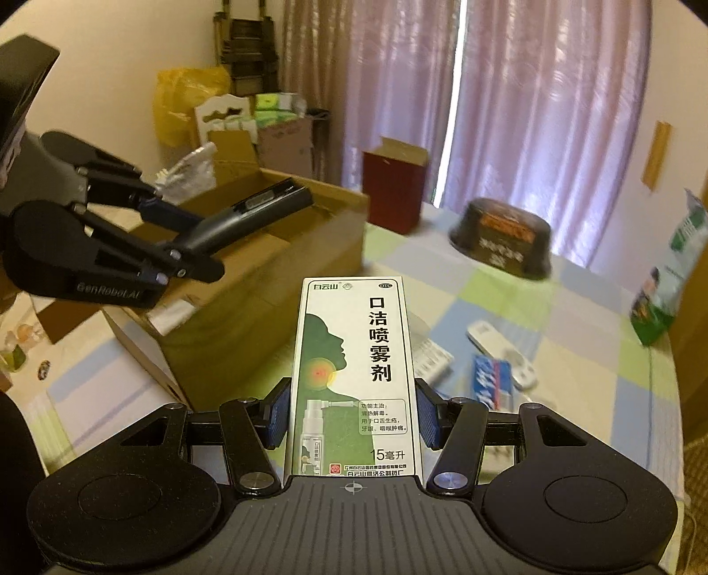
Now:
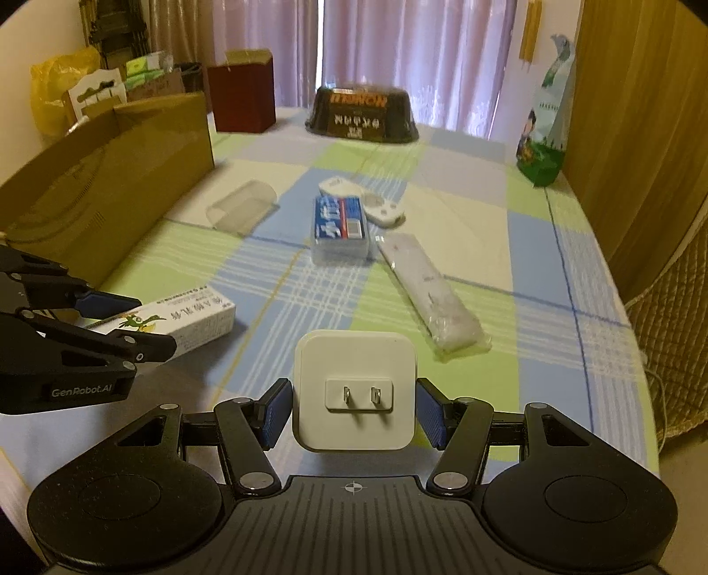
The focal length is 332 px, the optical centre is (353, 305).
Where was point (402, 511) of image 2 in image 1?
on the gripper
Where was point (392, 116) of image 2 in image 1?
[534, 251]
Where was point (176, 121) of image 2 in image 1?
[341, 227]
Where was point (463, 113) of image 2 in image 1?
[577, 219]
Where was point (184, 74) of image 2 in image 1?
[313, 120]
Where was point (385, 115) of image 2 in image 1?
[529, 251]
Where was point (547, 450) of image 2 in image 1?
on the gripper
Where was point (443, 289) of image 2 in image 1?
hidden
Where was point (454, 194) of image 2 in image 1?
[578, 355]
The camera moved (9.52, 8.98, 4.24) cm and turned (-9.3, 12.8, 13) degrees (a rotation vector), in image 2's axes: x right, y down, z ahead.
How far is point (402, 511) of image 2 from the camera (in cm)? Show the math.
In image 1: it moves with the camera, so can't triangulate
Depth by eye ~ 5.0 cm
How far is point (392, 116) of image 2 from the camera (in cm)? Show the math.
In image 1: (534, 251)
Lens distortion: too large to triangulate
Depth by eye ~ 50.2 cm
